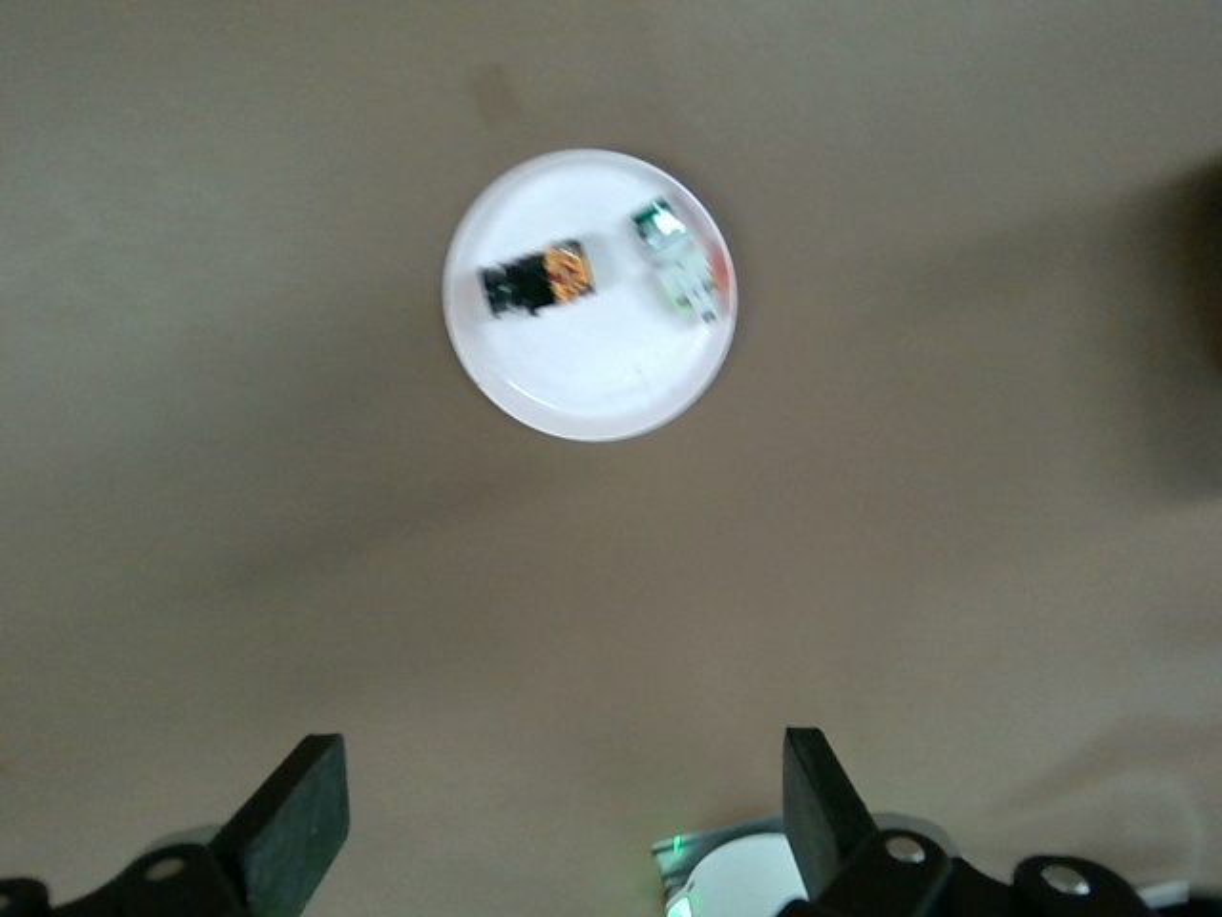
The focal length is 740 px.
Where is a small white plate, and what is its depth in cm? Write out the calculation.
Position in the image: (608, 363)
Edge pixels: (443, 295), (736, 295)
Size in the image = 736 − 443 = 293 px
True size ≈ 18.8 cm
Distance from the camera = focal length × true size ÷ size in the image = 740 × 18.8 ÷ 293 = 47.5 cm
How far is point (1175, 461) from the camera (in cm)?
55.0
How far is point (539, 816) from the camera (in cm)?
67.3
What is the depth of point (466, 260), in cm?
47.0
